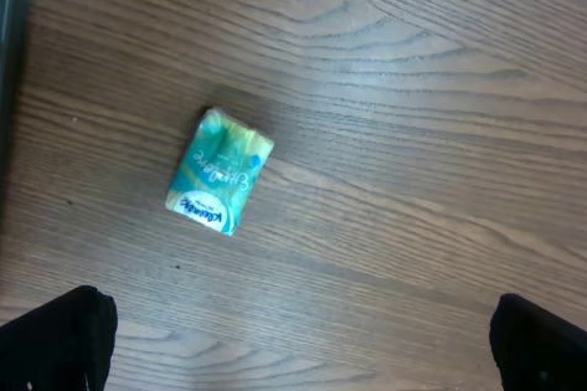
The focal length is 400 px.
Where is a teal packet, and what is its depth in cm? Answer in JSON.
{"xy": [228, 149], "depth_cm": 26.3}
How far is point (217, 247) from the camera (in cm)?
31.2
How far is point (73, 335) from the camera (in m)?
0.08
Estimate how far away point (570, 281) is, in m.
0.36
